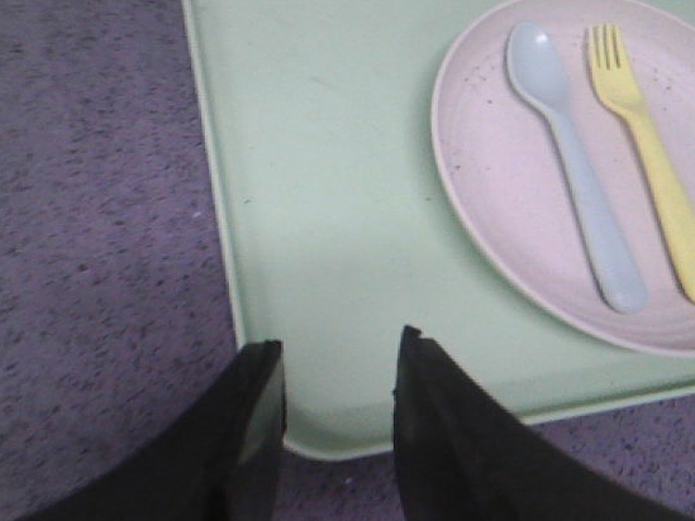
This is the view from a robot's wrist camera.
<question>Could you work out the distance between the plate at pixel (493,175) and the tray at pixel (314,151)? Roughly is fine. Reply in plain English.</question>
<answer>The Euclidean distance from the plate at pixel (493,175) to the tray at pixel (314,151) measures 9 cm.</answer>
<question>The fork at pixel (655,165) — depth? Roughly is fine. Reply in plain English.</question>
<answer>The fork at pixel (655,165) lies at roughly 32 cm from the camera.</answer>
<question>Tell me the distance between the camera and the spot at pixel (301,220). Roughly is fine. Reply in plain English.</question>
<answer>The camera depth at the spot at pixel (301,220) is 28 cm.</answer>
